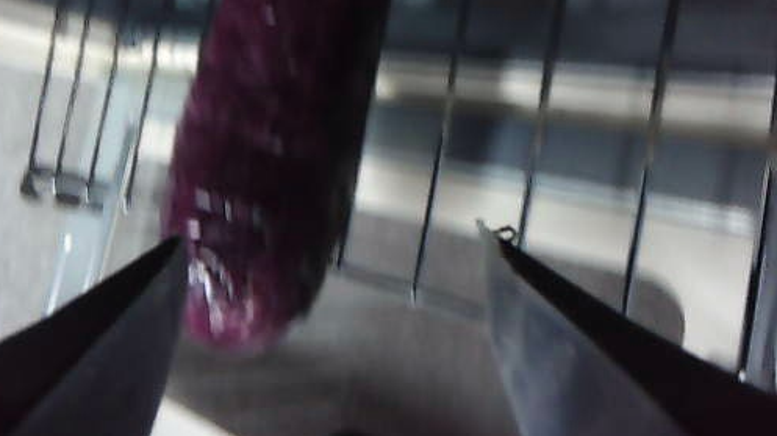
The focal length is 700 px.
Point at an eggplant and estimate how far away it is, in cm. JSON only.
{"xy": [274, 153], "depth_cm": 15.5}
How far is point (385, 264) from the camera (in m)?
0.259
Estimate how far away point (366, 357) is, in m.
0.258
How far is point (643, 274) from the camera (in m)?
0.204
